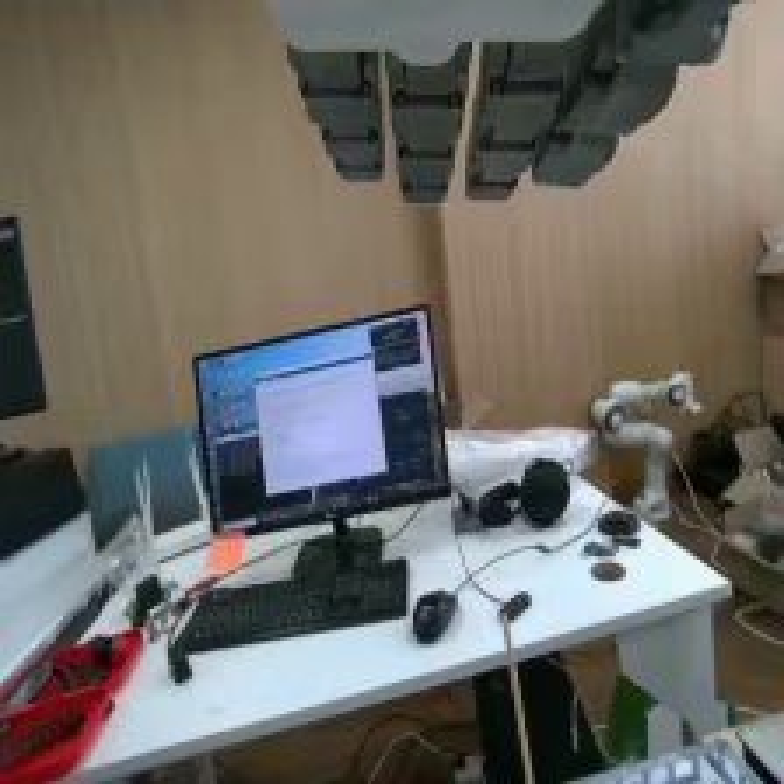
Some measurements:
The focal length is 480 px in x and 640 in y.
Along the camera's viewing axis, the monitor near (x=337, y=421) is 107 cm out.
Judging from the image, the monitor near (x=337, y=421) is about 53 cm long.
